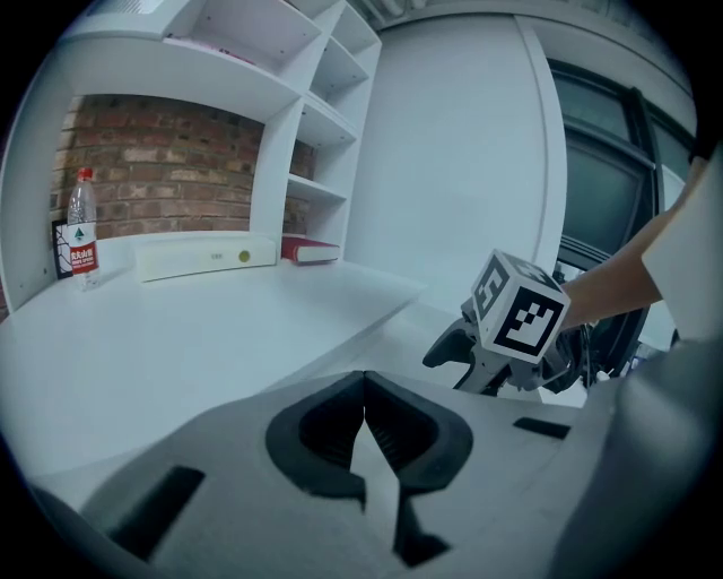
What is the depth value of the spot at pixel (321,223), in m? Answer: about 0.695 metres
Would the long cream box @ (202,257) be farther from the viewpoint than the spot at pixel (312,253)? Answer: no
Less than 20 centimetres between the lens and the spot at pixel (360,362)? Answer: no
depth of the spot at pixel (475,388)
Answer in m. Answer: about 0.130 metres
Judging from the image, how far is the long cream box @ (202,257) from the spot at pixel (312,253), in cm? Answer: about 28.7 centimetres
